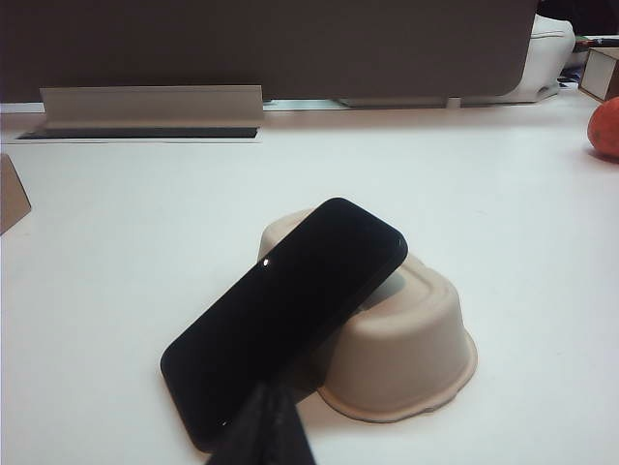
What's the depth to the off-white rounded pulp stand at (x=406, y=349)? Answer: 0.247m from the camera.
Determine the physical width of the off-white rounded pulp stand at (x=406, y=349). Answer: Somewhere near 0.096m.
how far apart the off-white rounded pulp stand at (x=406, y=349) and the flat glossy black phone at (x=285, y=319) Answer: Close to 0.070m.
